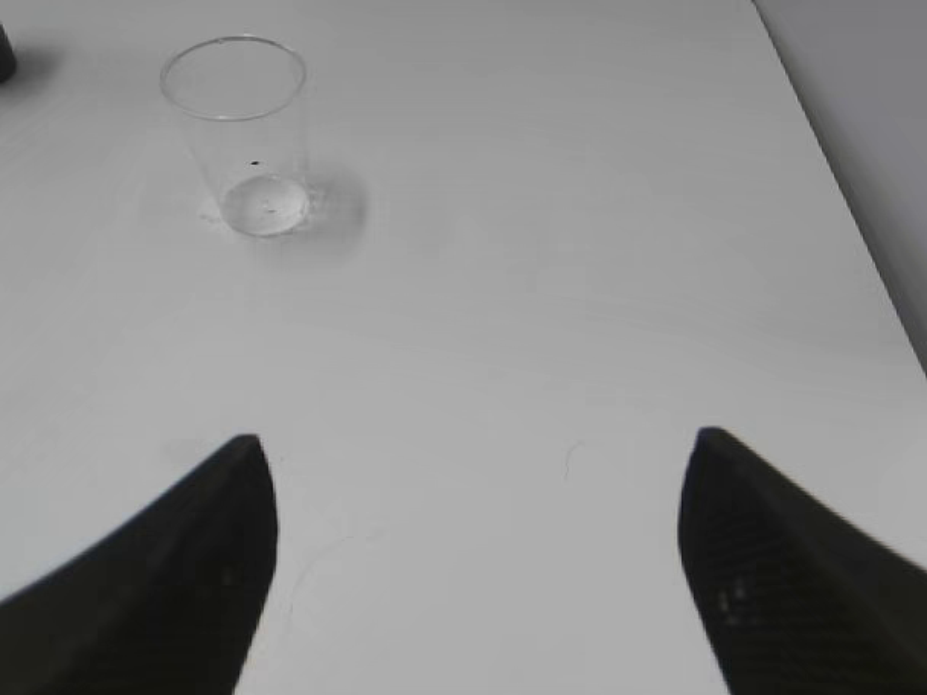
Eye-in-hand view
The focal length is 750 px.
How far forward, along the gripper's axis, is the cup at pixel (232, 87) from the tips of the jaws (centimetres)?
Approx. 35.6 centimetres.

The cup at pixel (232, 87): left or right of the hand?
Left.

